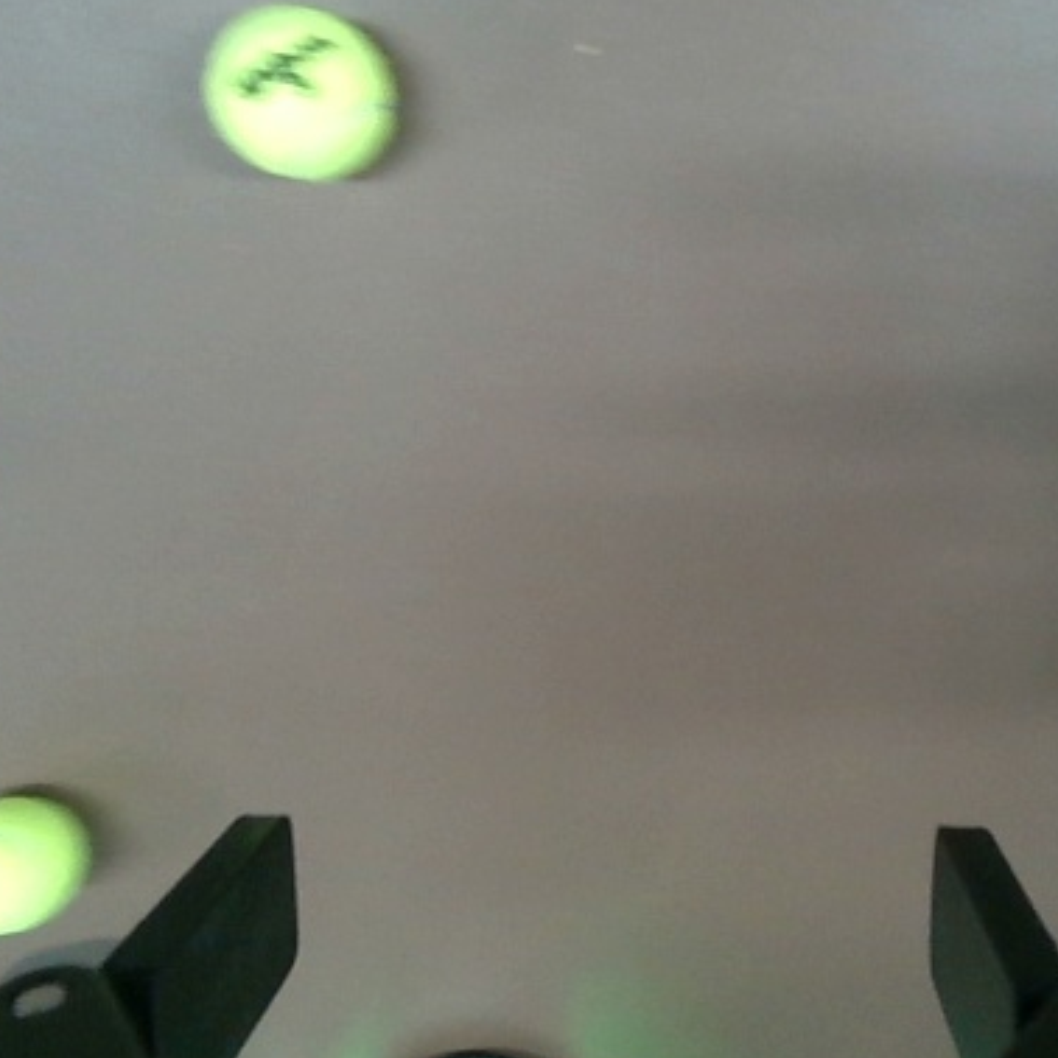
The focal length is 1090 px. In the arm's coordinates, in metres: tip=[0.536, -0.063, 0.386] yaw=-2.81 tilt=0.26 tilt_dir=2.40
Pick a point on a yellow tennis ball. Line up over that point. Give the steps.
Yellow tennis ball: pixel (298, 88)
Going straight down, the gripper lands at: (557, 358)
Error right in the image ≈ -0.095 m
Error up in the image ≈ 0.126 m
Image right, in the arm's axes = (cos(yaw), sin(yaw)) = (cos(-2.81), sin(-2.81)) = (-0.946, -0.326)
Image up, in the arm's axes = (-sin(yaw), cos(yaw)) = (0.326, -0.946)
Move = error right * image right + error up * image up = -0.095 * (-0.946, -0.326) + 0.126 * (0.326, -0.946) = (0.131, -0.088) m
Target = tip + move = (0.536, -0.063) + (0.131, -0.088) = (0.667, -0.151) m
Length of the move = sqrt(0.131^2 + (-0.088)^2) = 0.158 m
Lined up before moving (within 0.02 m)? 0.158 >= 0.02, so no
